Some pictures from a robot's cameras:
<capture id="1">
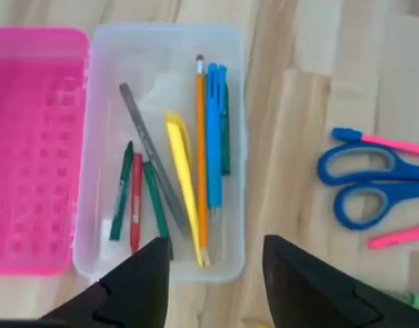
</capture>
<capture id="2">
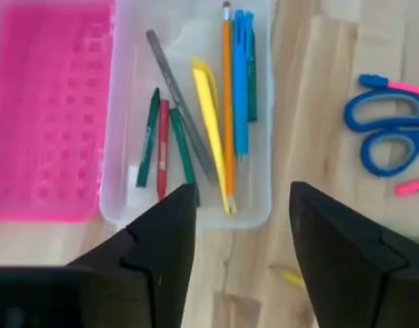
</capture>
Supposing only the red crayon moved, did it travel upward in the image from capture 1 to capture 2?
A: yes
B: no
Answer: A
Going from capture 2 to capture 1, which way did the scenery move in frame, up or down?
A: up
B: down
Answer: B
